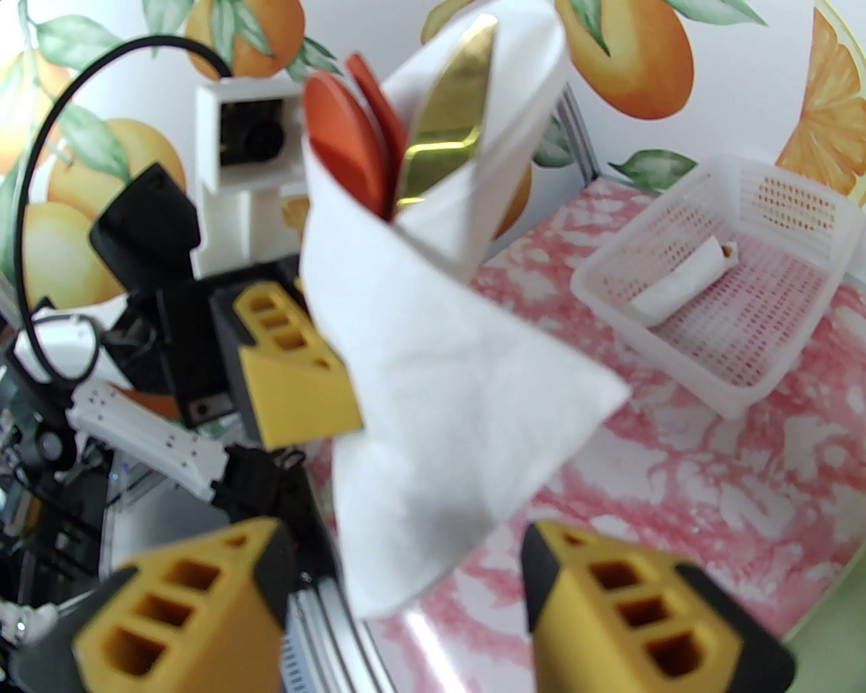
Input: Is the napkin at pixel x=473, y=403 to your left, gripper-wise?
Output: Nope.
Input: I need to point straight at the gold blade at pixel x=446, y=128. How much left/right, how much up/down? (Unit: cm) Answer in a sentence.
Output: 0.6cm to the right and 8.1cm up should do it.
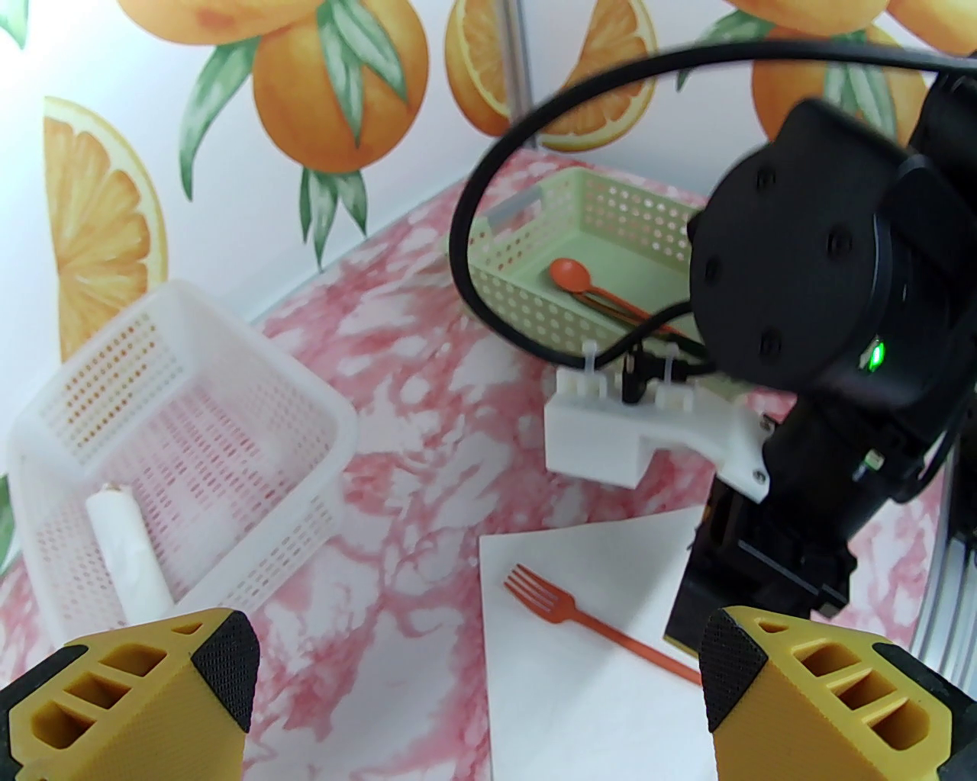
Input: Is the napkin at pixel x=582, y=708 to your left, gripper-wise?
Output: Nope.
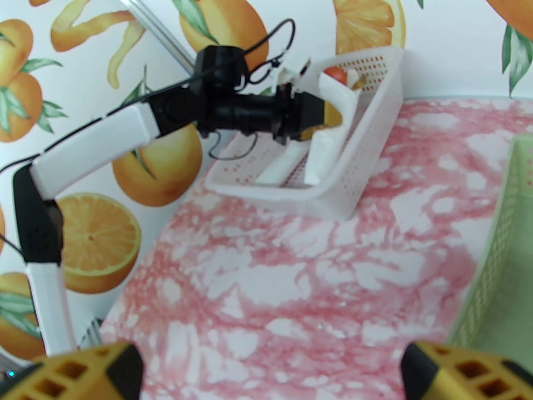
Input: Is the green basket at pixel x=514, y=268 to your left, gripper-wise?
Output: Nope.
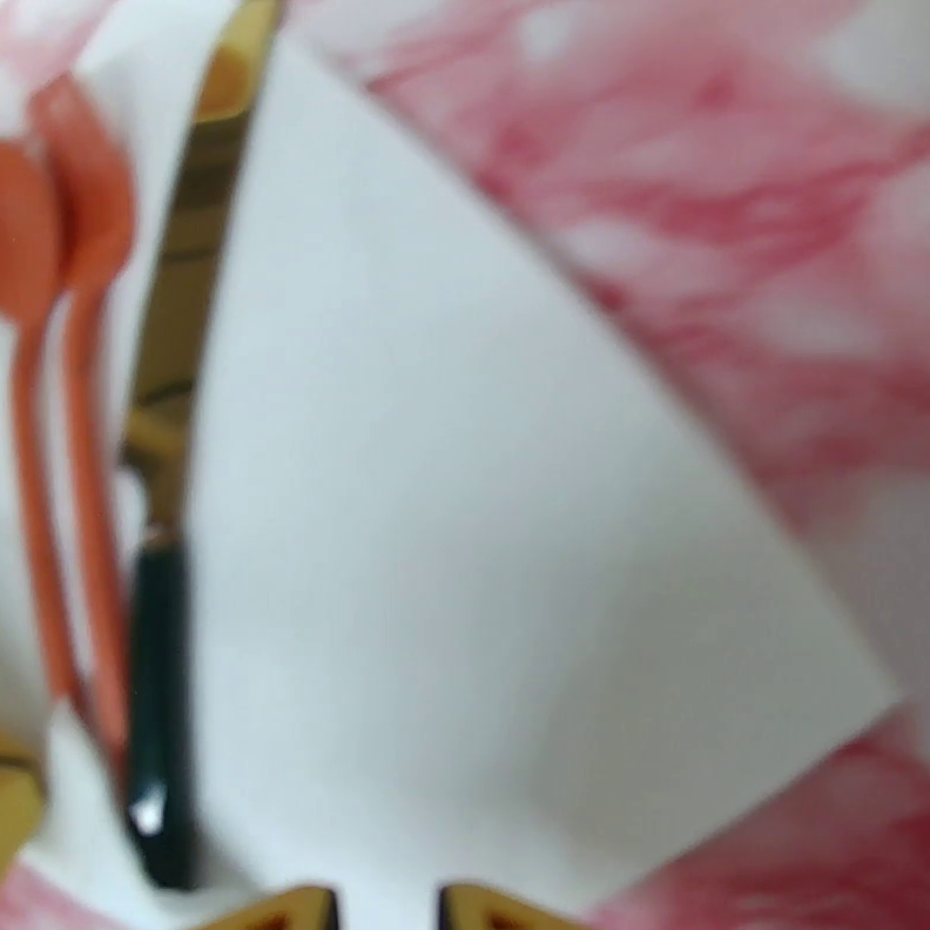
Input: Is the napkin at pixel x=511, y=637 to your left, gripper-wise?
Output: Nope.
